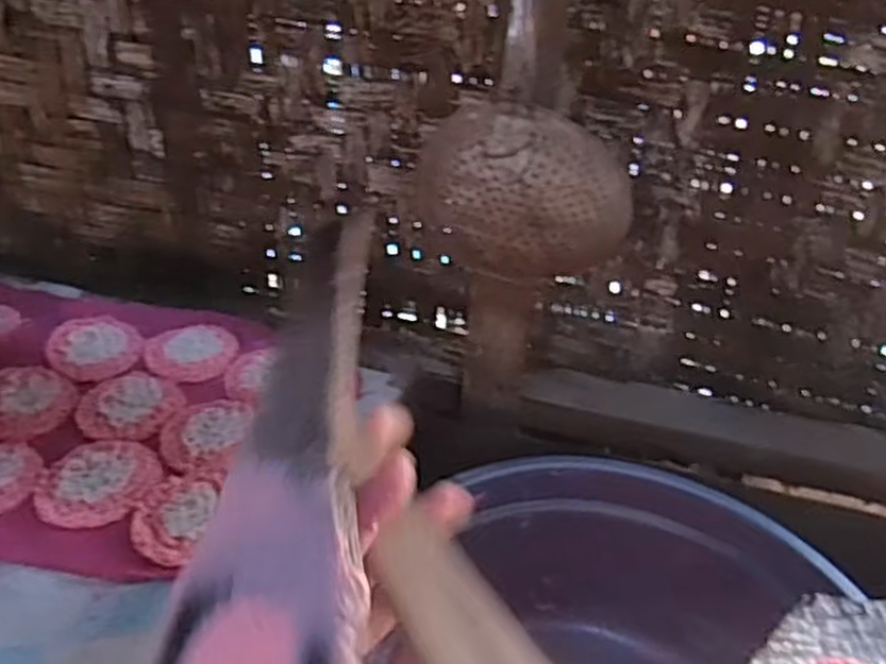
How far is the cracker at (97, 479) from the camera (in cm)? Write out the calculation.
Opposite edges: (33, 506), (161, 466)
True size ≈ 9.6 cm
Size in the image = √((161 − 33)² + (506 − 466)²) = 134 px
Focal length ≈ 810 px
Depth = focal length × true size ÷ size in the image = 810 × 9.6 ÷ 134 = 58.0 cm
